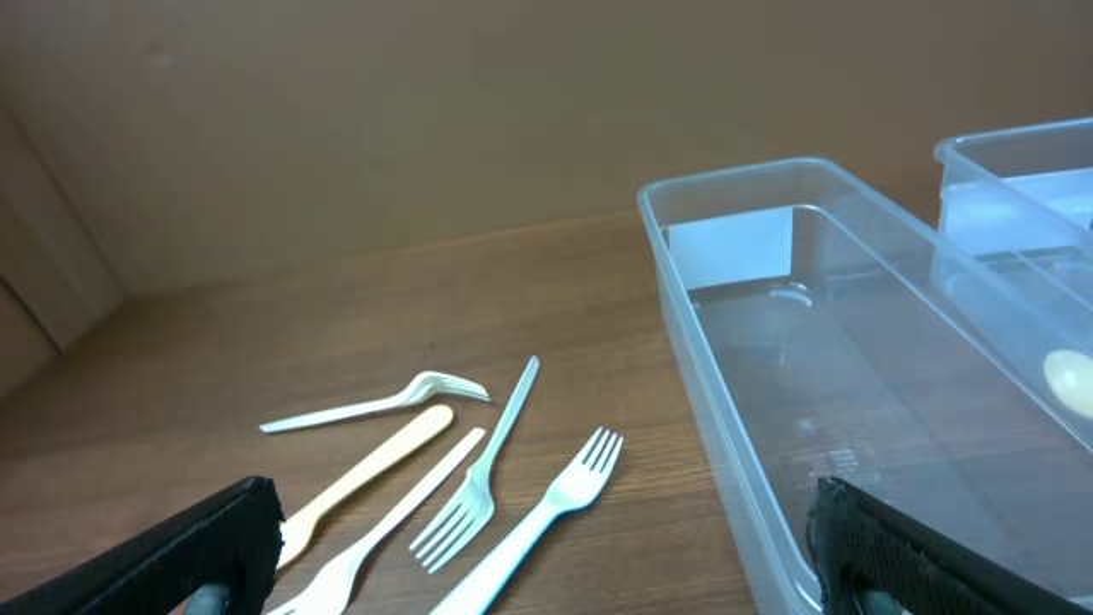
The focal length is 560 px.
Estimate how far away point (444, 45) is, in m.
0.52
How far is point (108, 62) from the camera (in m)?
0.52
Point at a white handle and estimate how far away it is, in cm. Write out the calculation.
Pixel: (427, 426)
Endpoints: (297, 518), (449, 409)
Size in pixels = sqrt((449 - 297)^2 + (518 - 409)^2) = 187 px
Actual size: about 11.0 cm
Distance = focal length * actual size / size in pixels = 560 * 11.0 / 187 = 32.9 cm
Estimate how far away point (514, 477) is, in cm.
32.0
